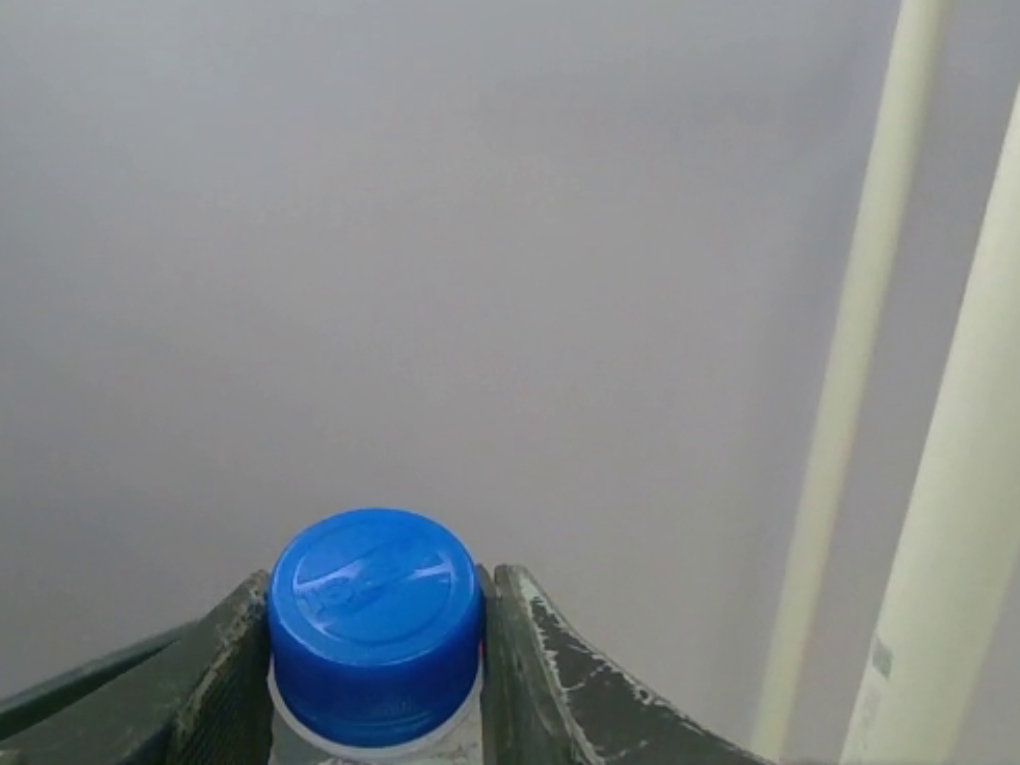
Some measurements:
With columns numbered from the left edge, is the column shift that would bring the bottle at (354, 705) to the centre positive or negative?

positive

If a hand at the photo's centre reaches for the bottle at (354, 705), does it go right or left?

left

